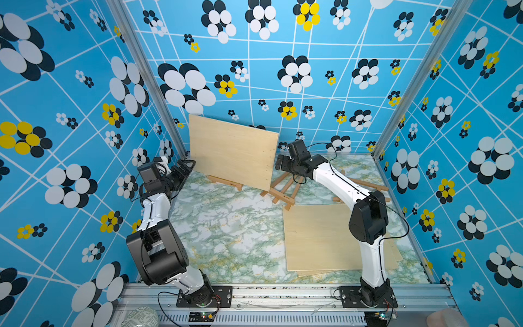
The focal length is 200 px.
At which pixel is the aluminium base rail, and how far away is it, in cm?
(254, 305), 74.1 cm
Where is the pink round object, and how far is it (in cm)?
(444, 318), 70.6 cm
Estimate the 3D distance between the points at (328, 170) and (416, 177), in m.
0.581
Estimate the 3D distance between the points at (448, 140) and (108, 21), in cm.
129.9
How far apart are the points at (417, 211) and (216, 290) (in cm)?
94.6
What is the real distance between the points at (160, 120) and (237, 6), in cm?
62.3
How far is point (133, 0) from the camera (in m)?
0.690
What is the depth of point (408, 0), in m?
0.715
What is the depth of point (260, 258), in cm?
84.6
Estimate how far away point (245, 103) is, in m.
1.012
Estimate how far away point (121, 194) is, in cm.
75.3
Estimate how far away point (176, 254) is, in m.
0.460
